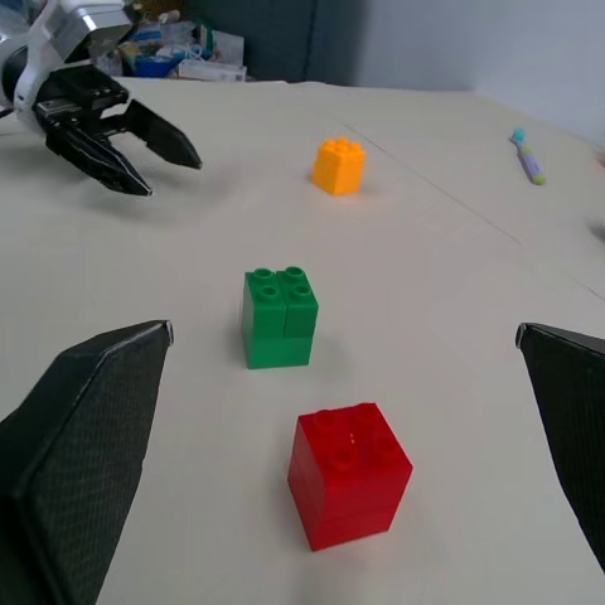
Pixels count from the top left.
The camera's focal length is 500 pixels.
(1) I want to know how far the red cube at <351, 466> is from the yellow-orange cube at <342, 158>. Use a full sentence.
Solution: The yellow-orange cube at <342, 158> lies at a distance from the red cube at <351, 466> of about 31.7 cm.
